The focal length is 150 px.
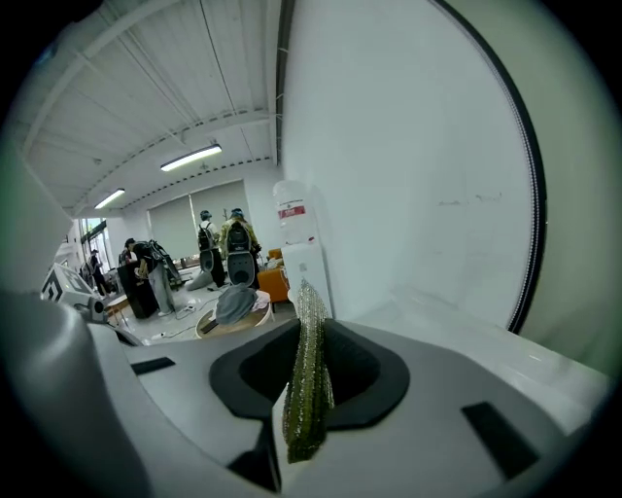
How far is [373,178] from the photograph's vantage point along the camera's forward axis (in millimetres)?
390

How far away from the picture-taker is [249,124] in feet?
6.56

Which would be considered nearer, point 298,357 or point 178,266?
point 298,357

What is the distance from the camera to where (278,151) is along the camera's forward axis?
127.26 inches

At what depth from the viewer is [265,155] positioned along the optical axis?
363.7 centimetres

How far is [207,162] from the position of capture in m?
3.13

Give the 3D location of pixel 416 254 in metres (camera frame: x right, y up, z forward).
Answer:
(0.245, -0.015, 0.300)

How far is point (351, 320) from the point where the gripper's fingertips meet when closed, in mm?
239

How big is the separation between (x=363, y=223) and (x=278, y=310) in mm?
1804

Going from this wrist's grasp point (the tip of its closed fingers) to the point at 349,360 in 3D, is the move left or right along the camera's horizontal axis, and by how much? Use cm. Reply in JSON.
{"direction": "right", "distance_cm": 3.0}

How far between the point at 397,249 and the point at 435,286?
137mm

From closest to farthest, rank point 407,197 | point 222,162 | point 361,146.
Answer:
point 407,197 < point 361,146 < point 222,162

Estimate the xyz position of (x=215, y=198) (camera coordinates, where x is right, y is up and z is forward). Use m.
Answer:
(-2.981, 1.526, 3.949)

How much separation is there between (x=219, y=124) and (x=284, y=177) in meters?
1.94

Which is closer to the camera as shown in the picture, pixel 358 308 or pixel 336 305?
pixel 358 308

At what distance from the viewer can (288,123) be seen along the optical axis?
1497mm

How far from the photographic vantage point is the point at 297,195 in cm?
105.9

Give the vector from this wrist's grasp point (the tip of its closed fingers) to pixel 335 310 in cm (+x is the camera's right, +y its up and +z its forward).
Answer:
(20.9, -47.0, 105.3)

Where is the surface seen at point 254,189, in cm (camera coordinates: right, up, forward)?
(-171.6, 176.5, 405.6)

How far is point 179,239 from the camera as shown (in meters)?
3.86

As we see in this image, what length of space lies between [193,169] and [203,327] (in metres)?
4.45

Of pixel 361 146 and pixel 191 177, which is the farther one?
pixel 191 177

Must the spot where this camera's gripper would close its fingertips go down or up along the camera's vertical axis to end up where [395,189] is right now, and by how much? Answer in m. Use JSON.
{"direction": "up", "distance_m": 0.199}

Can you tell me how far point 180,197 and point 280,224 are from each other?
4958 millimetres

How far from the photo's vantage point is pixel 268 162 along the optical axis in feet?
13.03

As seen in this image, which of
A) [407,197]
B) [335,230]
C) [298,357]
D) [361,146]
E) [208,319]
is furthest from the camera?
[208,319]

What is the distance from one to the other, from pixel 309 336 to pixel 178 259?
19.423 feet
